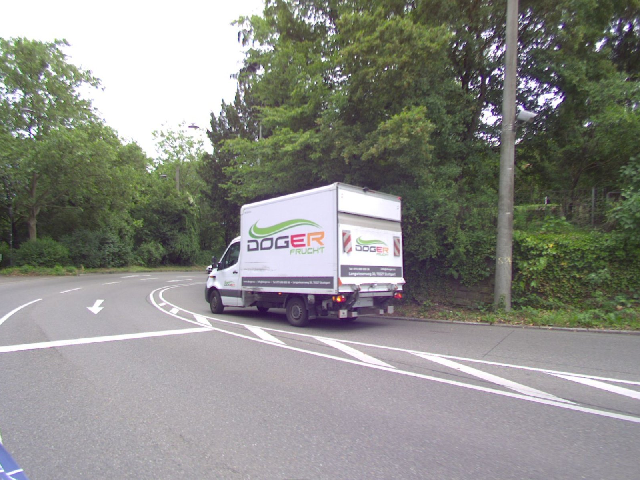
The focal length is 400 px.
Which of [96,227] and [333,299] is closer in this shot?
[333,299]

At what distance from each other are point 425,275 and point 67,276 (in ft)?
89.7

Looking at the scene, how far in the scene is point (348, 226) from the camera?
797cm

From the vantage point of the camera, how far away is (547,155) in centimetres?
1473

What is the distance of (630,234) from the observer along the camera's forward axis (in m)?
8.79

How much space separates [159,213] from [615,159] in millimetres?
41540

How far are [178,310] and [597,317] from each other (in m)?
11.6

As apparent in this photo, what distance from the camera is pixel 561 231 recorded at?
1007 cm

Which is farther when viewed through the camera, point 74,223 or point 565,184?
point 74,223

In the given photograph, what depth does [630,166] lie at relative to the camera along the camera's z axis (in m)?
9.73

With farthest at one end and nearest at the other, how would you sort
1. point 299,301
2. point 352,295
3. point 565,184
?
point 565,184 > point 299,301 > point 352,295

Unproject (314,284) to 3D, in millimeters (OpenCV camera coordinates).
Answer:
(-128, 920, 8555)

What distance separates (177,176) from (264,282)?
39.4 m

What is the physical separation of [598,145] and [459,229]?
15.6 feet

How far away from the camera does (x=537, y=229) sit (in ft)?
37.3

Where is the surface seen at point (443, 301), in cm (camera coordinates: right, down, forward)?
(337, 165, 1115)

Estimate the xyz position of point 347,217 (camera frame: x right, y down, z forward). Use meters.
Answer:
(0.53, -0.44, 8.04)

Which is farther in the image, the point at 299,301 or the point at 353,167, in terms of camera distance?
the point at 353,167

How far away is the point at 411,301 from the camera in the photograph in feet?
29.3

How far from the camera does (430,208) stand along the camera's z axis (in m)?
10.6

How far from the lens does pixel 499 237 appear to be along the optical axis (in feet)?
32.8

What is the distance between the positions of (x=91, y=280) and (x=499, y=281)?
27539 millimetres

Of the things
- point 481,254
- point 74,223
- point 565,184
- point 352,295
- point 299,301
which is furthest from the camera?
point 74,223
